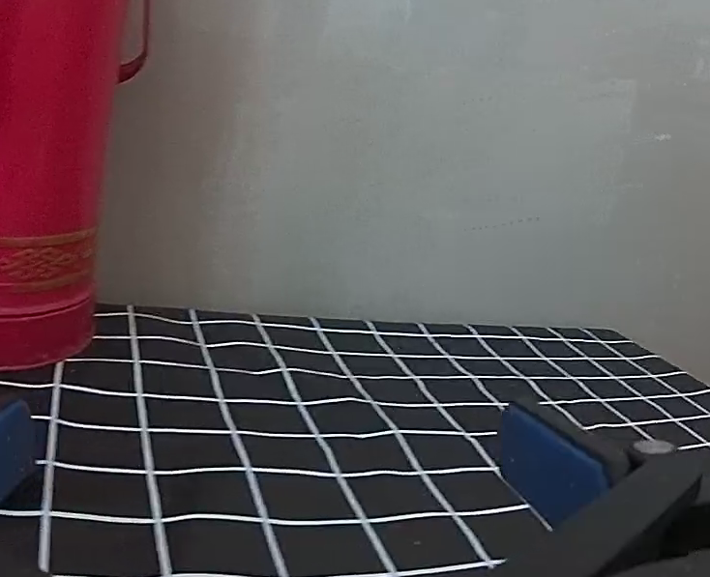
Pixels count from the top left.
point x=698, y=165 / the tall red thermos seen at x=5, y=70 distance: 64.8 cm
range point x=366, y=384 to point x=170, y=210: 19.1 cm
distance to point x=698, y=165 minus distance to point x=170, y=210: 17.5 cm
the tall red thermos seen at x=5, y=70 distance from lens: 31.0 cm
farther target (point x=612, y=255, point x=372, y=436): Point x=612, y=255
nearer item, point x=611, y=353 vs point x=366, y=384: Point x=366, y=384
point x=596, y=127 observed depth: 62.0 cm
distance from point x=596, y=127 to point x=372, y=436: 38.6 cm
